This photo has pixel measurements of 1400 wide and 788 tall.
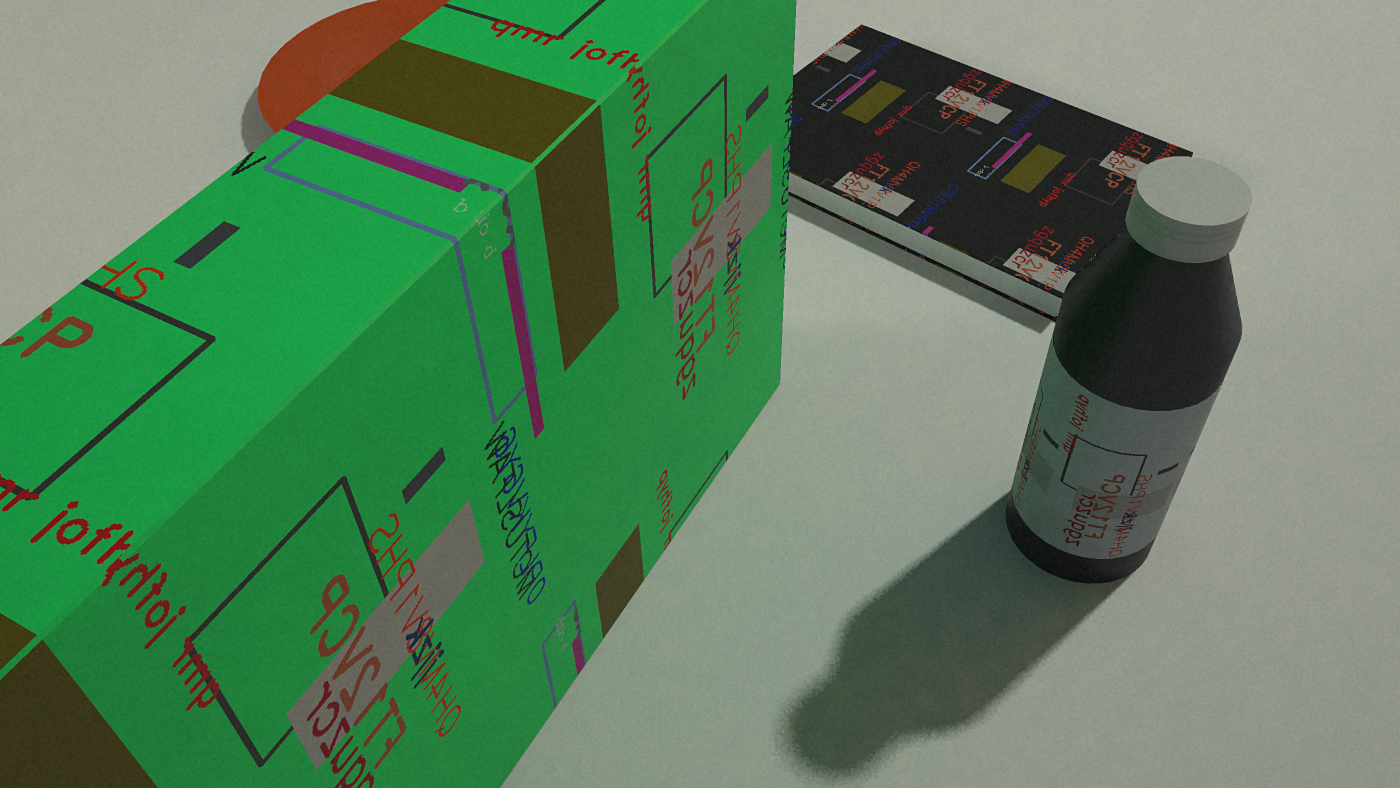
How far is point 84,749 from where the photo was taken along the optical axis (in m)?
0.207

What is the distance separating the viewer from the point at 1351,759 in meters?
0.380

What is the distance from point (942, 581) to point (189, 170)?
1.346 ft

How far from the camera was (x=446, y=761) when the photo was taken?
0.337 metres

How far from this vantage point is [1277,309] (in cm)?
51.6

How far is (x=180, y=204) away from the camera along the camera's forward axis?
22.74 inches

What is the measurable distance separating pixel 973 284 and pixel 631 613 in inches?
8.52

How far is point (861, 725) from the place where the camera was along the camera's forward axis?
39.1 cm

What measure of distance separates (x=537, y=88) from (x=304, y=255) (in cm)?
7.2

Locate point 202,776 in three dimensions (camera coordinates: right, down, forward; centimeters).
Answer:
(-9.7, 7.5, 24.0)

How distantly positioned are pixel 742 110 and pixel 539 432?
11.6cm

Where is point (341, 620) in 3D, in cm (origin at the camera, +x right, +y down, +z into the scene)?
(-7.7, 4.9, 26.4)

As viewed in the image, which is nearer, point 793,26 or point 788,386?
point 793,26

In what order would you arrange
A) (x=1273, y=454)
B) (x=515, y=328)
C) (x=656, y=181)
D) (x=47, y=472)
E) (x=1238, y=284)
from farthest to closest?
(x=1238, y=284) → (x=1273, y=454) → (x=656, y=181) → (x=515, y=328) → (x=47, y=472)

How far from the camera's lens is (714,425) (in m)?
0.438

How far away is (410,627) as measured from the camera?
0.960 ft

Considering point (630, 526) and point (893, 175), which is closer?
point (630, 526)
